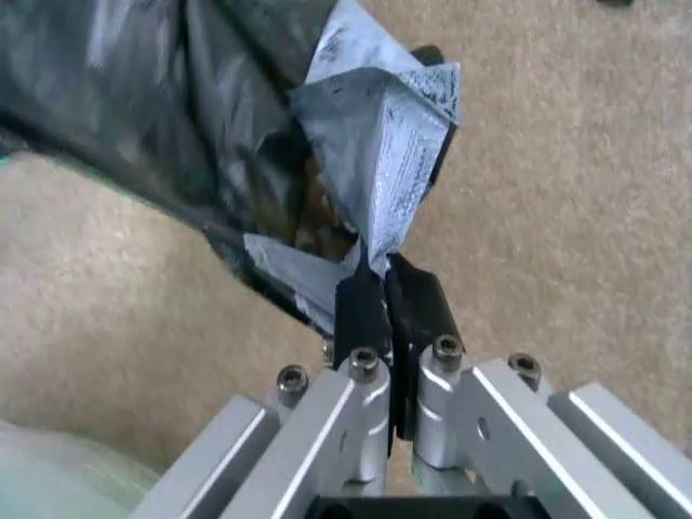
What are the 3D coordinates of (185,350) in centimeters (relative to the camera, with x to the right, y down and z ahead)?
(-16.6, 7.0, 36.4)

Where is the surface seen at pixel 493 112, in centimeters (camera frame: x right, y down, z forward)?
(16.9, -12.6, 39.8)

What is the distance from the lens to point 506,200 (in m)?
0.379

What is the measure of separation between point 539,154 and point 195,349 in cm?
40.3

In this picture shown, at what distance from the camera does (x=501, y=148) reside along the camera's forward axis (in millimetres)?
390

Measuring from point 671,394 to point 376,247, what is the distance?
0.381 m

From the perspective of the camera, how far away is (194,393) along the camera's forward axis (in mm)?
354

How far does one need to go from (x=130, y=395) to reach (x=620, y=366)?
0.492 metres

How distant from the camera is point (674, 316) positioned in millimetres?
348

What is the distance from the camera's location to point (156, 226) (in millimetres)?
394

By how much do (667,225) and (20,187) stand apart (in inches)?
28.54

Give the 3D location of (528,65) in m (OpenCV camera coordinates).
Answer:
(0.213, -0.170, 0.407)

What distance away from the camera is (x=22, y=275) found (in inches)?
15.38

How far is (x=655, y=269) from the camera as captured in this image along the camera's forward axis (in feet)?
1.173

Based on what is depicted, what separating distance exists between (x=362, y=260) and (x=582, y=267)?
0.335 metres

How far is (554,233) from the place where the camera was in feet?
1.214

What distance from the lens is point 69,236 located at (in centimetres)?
39.7

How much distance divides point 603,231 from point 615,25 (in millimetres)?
194
